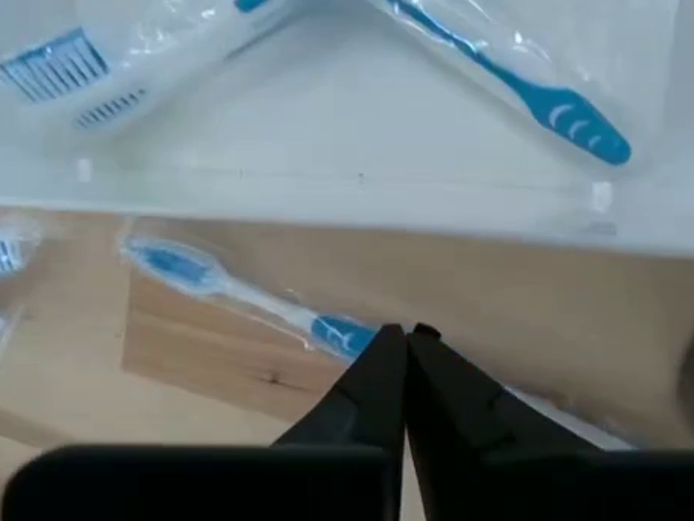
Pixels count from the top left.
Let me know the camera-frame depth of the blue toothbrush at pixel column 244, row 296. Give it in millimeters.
167

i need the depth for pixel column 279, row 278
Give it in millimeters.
164

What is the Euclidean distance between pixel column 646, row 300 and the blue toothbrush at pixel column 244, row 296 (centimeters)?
12.4

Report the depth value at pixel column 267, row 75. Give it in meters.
0.149

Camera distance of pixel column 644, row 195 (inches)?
5.1

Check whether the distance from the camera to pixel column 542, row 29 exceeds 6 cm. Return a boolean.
true

